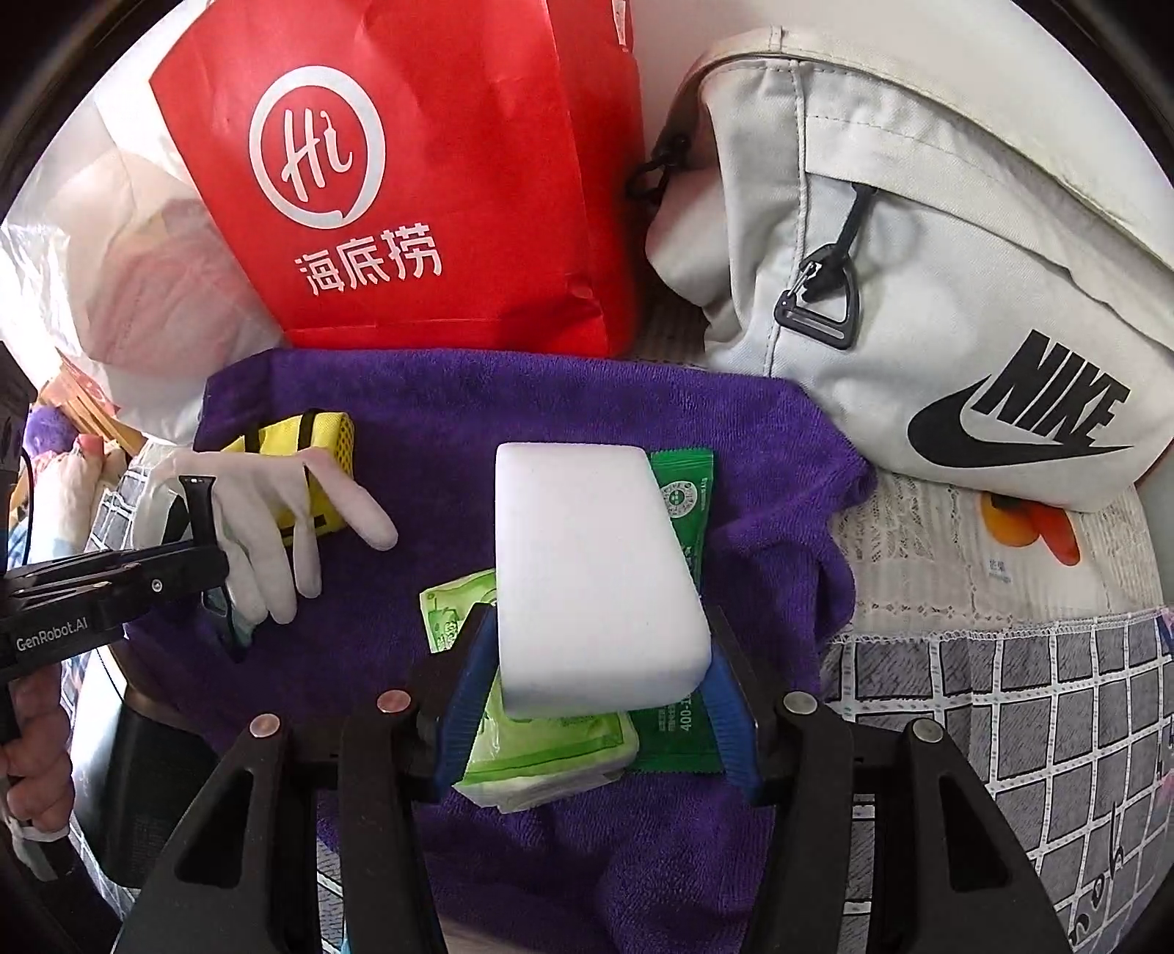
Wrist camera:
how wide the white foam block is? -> 4.8 centimetres
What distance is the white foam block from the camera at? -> 9.9 centimetres
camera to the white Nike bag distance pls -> 10.1 centimetres
